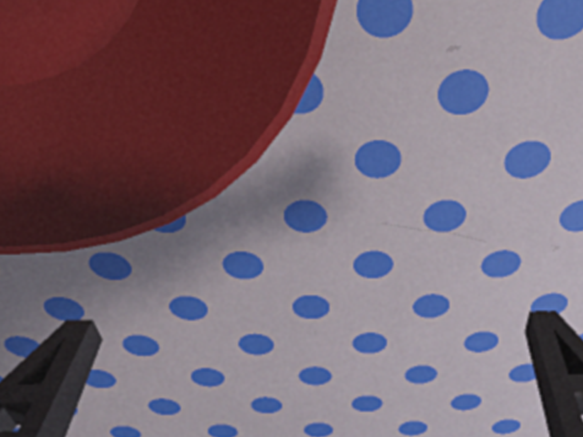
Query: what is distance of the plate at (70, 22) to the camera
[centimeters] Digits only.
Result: 14.5
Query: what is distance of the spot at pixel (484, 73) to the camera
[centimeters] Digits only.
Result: 14.9
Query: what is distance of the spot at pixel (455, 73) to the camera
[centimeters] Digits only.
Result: 15.0
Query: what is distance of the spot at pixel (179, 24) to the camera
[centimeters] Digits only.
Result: 13.9
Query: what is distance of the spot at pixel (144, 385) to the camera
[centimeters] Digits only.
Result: 25.2
